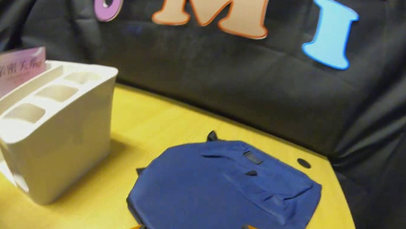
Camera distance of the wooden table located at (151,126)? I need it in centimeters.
51
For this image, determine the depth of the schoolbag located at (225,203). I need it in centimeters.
25
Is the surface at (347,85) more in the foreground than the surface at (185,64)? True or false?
True
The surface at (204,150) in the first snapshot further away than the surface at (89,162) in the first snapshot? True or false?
True
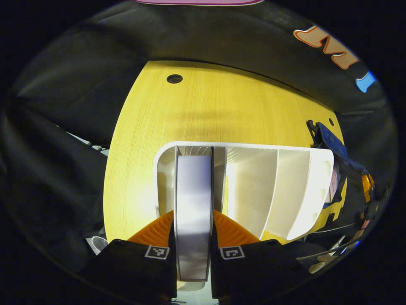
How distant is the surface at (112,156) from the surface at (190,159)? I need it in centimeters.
31
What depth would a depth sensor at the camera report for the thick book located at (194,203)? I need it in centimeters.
12
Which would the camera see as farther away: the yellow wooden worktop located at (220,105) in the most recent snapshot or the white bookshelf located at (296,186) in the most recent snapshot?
yellow wooden worktop
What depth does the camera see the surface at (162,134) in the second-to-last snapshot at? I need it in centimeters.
48
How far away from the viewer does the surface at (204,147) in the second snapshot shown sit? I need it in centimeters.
16
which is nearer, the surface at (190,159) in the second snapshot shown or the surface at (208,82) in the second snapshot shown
surface at (190,159) in the second snapshot shown
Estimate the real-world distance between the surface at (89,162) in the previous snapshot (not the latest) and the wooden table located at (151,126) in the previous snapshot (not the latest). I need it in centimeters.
24
